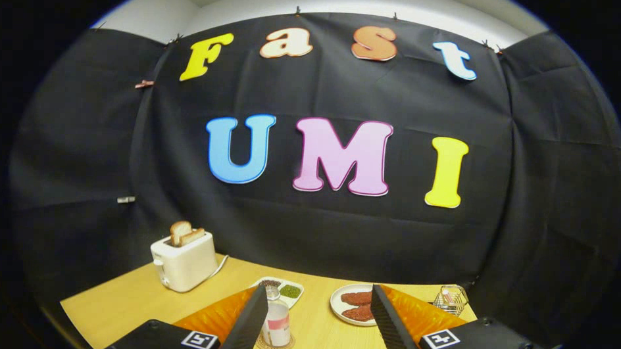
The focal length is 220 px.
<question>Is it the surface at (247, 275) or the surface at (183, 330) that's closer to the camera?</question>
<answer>Between the surface at (247, 275) and the surface at (183, 330), the one closer to the camera is the surface at (183, 330).</answer>
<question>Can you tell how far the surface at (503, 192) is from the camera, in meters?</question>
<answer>The camera is separated from the surface at (503, 192) by 0.642 m.</answer>
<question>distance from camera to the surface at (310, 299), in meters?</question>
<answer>Along the camera's viewing axis, the surface at (310, 299) is 0.513 m out.</answer>
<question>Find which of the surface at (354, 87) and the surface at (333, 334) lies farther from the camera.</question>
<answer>Ranking the surface at (354, 87) and the surface at (333, 334) by depth, the farther comes out as the surface at (354, 87).</answer>
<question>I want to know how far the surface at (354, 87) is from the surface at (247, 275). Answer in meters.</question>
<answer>The direct distance between the surface at (354, 87) and the surface at (247, 275) works out to 0.872 m.</answer>
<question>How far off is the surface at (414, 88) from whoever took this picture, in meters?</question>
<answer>From the viewpoint of this photo, the surface at (414, 88) is 0.722 m away.</answer>
